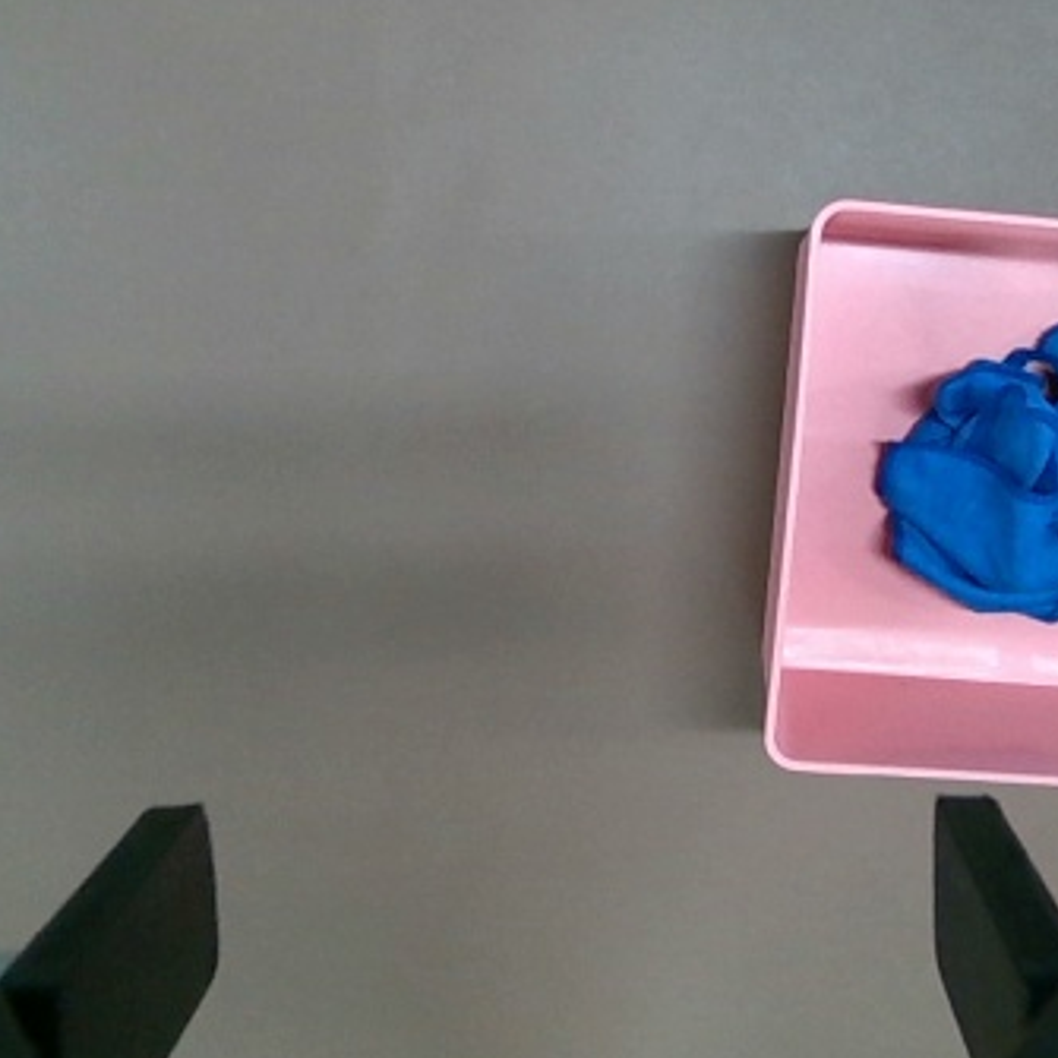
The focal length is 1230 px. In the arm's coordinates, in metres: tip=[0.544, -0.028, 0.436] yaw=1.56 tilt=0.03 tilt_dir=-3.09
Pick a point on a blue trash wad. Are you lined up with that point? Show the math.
Blue trash wad: pixel (1037, 462)
Going straight down, the gripper lands at: (626, 418)
Offset right in the picture ≈ 0.187 m
Offset up in the picture ≈ -0.018 m
Picture right, in the arm's axes = (cos(yaw), sin(yaw)) = (cos(1.56), sin(1.56)) = (0.011, 1.000)
Picture up, in the arm's axes = (-sin(yaw), cos(yaw)) = (-1.000, 0.011)
Move = offset right × picture right + offset up × picture up = 0.187 × (0.011, 1.000) + (-0.018) × (-1.000, 0.011) = (0.020, 0.187) m
New position = tip + move = (0.544, -0.028) + (0.020, 0.187) = (0.564, 0.159) m
Length of the move = √(0.020² + 0.187²) = 0.188 m
Lined up (within 0.02 m)? 0.188 ≥ 0.02, so no
